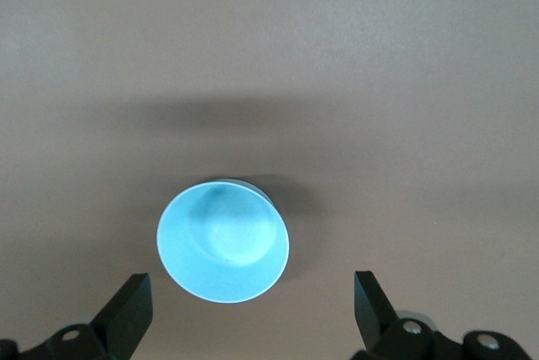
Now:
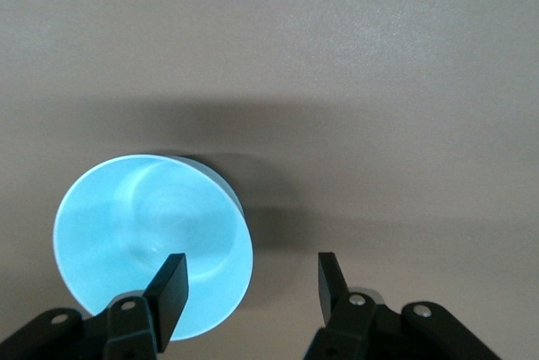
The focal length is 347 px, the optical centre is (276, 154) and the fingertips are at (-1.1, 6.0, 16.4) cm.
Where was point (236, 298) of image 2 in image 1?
[277, 274]
